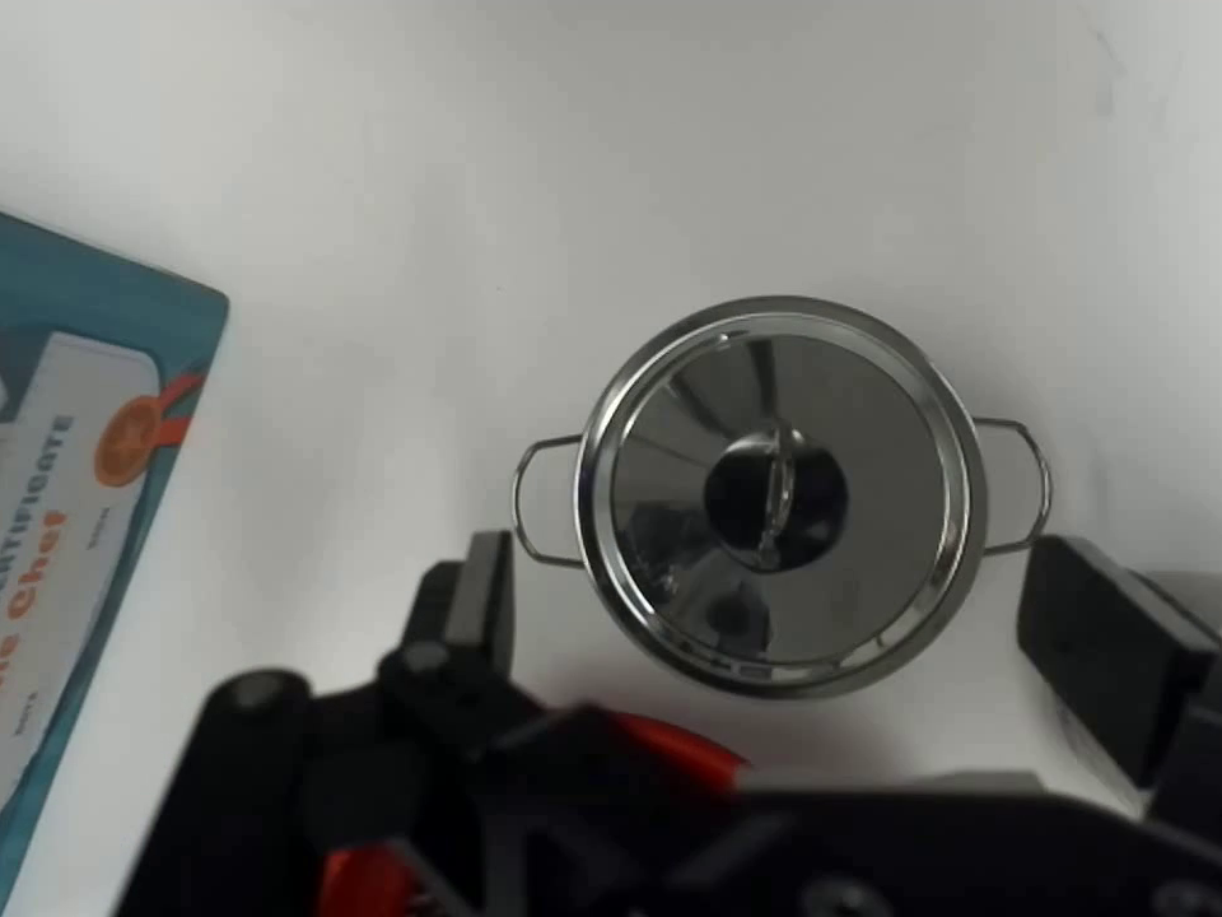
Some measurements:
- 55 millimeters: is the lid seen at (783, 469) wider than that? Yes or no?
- Yes
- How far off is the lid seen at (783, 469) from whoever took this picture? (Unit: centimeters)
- About 23.6 centimeters
